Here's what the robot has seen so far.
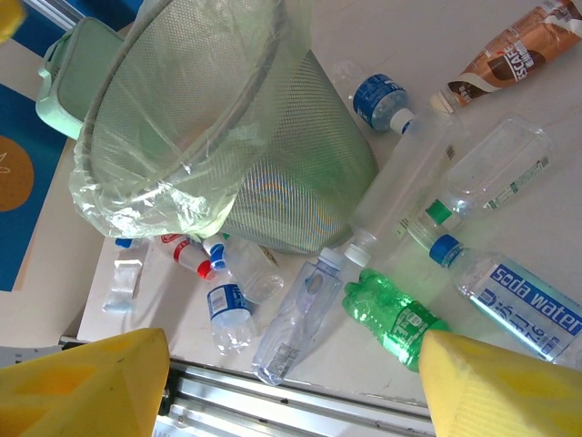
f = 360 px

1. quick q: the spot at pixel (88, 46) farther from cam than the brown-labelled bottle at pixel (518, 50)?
yes
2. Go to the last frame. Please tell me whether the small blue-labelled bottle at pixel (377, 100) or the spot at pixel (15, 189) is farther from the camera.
the spot at pixel (15, 189)
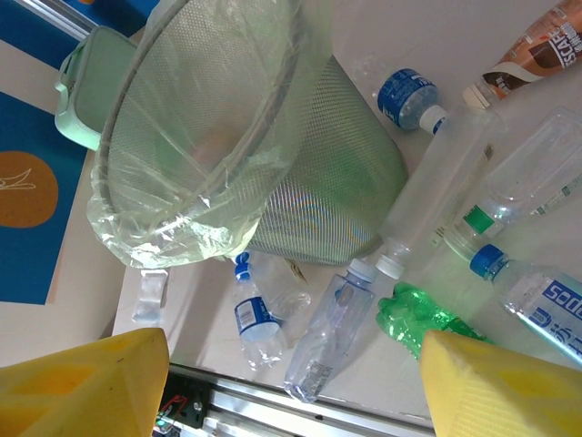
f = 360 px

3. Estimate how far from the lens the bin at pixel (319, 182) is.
31.6 cm
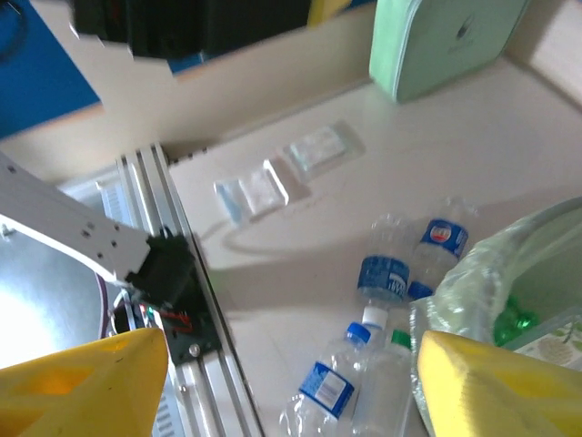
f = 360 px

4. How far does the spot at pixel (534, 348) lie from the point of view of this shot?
31.4 cm
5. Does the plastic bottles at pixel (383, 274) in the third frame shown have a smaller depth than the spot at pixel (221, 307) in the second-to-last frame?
yes
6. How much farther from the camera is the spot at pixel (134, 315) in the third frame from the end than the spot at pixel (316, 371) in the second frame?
27.4 cm
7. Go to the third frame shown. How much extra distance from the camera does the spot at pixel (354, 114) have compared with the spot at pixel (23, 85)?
17.0 cm
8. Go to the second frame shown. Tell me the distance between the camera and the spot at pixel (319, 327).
43.4 cm
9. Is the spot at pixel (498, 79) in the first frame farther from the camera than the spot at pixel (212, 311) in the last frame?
no
